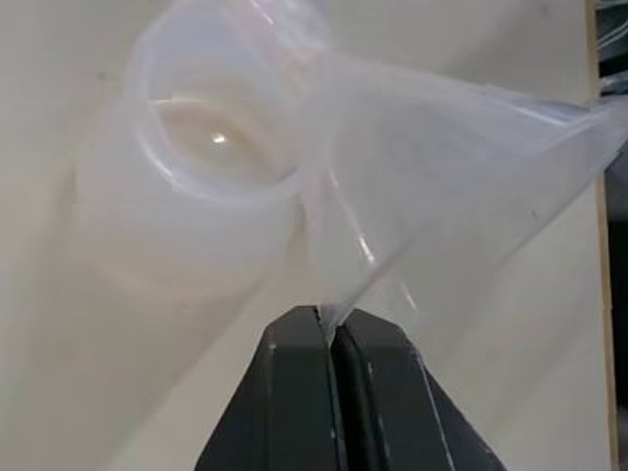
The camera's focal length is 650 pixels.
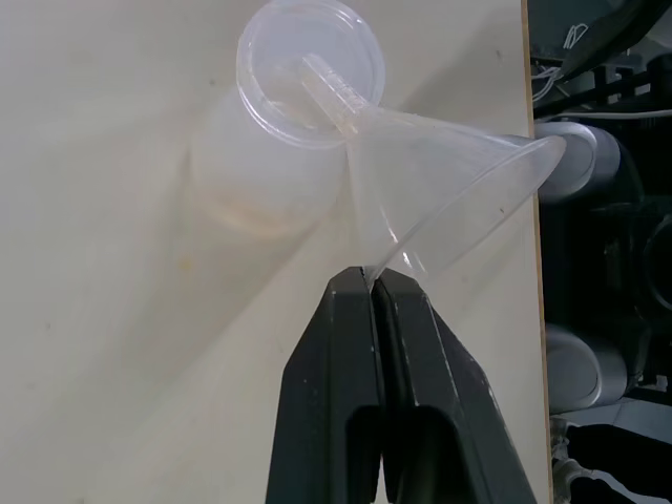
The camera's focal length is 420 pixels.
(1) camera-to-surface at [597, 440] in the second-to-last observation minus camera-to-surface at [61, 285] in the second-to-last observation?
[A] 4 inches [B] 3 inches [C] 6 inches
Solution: B
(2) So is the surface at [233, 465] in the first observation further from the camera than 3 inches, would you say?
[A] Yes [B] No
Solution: B
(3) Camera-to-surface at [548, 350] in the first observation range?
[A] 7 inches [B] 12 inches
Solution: B
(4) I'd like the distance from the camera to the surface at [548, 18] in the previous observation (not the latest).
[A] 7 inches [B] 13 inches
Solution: B
